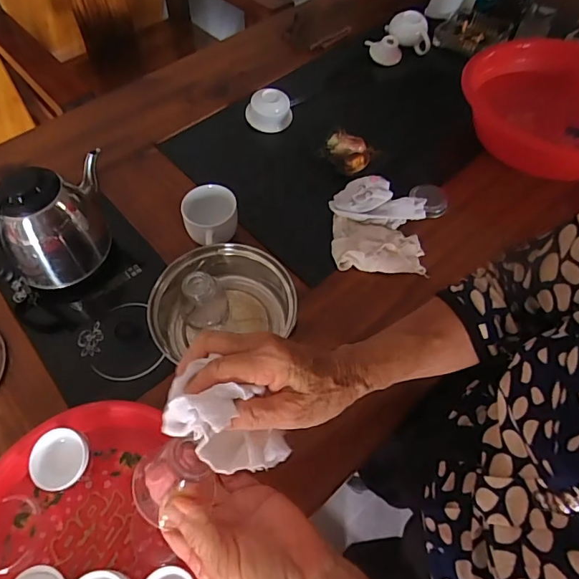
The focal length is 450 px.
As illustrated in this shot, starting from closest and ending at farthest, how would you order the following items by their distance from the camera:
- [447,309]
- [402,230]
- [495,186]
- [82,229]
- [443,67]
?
[447,309] → [82,229] → [402,230] → [495,186] → [443,67]

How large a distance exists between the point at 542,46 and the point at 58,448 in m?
0.948

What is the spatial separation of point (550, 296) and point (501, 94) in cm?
57.3

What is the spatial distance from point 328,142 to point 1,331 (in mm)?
553

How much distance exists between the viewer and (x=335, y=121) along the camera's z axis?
2.675ft

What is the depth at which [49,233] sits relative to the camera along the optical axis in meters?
0.549

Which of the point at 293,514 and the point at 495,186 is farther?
the point at 495,186

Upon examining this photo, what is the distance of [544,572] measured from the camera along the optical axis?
0.290 metres

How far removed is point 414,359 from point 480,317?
2.66 inches

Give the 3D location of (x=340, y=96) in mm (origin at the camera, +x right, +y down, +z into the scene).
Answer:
(100, -381, 859)

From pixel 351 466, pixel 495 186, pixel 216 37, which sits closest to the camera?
pixel 351 466

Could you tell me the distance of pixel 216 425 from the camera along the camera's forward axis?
0.911 feet

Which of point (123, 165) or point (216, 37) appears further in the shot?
point (216, 37)

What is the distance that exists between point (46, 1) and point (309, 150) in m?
1.107

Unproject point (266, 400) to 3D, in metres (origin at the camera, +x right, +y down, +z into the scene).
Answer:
(-0.016, 0.073, 0.304)

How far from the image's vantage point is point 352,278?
2.030ft

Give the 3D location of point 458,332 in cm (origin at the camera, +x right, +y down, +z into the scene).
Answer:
(13.2, 3.3, 36.7)

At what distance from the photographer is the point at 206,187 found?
61.4 cm

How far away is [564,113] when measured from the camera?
771 mm

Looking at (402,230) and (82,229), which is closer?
(82,229)

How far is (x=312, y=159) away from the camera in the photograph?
74.3cm

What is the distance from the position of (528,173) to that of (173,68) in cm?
66.6

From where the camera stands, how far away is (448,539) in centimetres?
39.5
